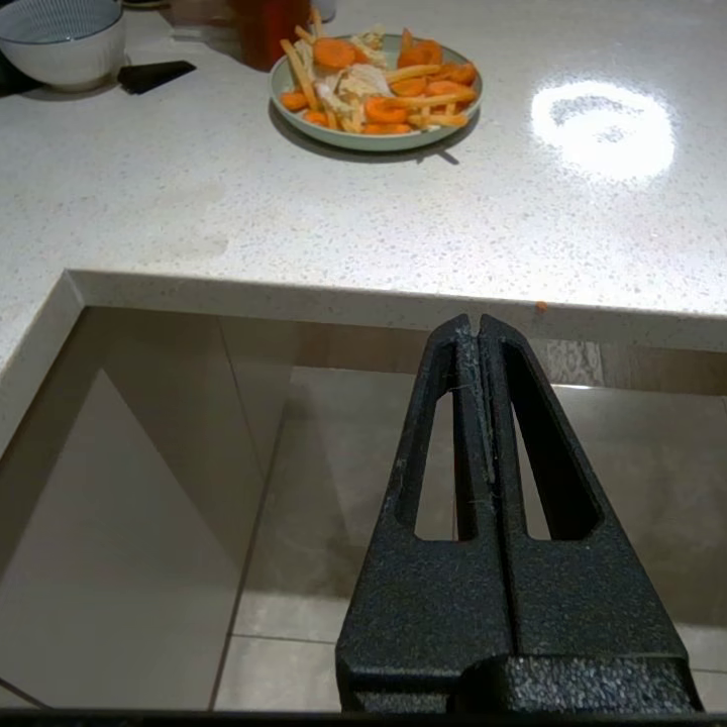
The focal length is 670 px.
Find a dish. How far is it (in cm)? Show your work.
Location: (371, 109)
Edge pixels: (270, 89), (482, 89)
Size in pixels = 482 − 270 = 212 px
Real size ≈ 19.6 cm
Distance from the camera = focal length × real size ÷ size in pixels = 670 × 19.6 ÷ 212 = 61.9 cm
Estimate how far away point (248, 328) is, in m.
1.01
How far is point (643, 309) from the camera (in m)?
0.46
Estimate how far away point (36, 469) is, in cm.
47.3
